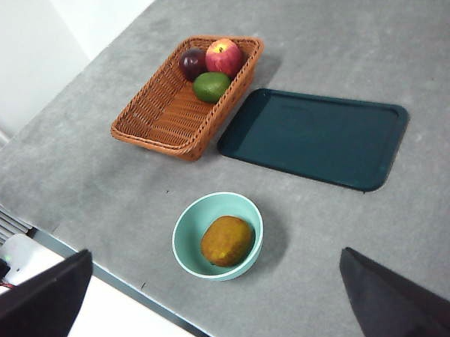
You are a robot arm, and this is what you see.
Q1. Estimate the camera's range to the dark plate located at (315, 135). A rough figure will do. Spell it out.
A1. Fifty-three centimetres

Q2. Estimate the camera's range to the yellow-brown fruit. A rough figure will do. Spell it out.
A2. Forty-three centimetres

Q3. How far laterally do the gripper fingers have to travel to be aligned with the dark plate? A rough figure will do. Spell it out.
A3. Sixteen centimetres to the right

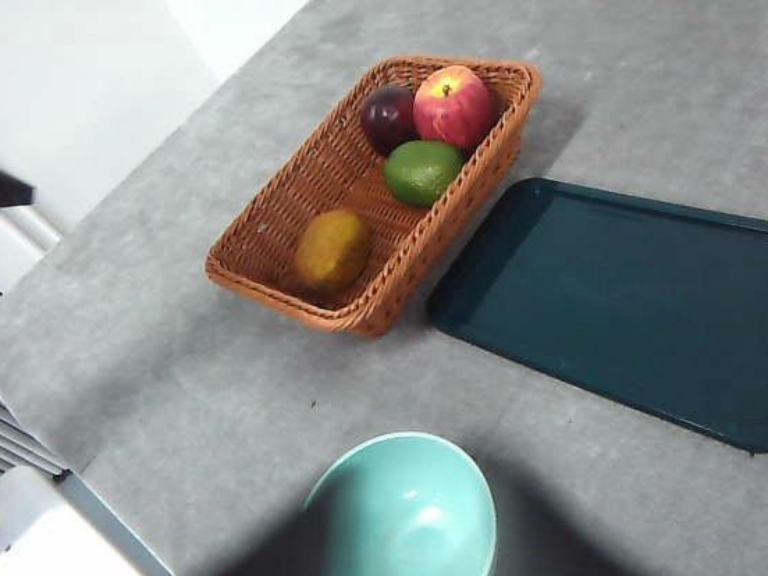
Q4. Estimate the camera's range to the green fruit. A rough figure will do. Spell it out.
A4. Fifty-one centimetres

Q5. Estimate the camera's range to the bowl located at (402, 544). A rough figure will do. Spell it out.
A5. Thirty-nine centimetres

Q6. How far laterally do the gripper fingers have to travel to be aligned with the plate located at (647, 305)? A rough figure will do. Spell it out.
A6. Fifteen centimetres to the right

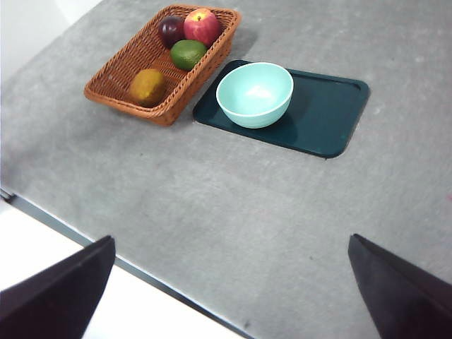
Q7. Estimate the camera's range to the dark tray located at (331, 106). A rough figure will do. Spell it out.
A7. Fifty-one centimetres

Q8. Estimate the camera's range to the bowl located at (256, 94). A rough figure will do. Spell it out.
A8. Fifty-four centimetres

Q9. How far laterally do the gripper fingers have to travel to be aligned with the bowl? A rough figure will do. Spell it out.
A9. Four centimetres to the right

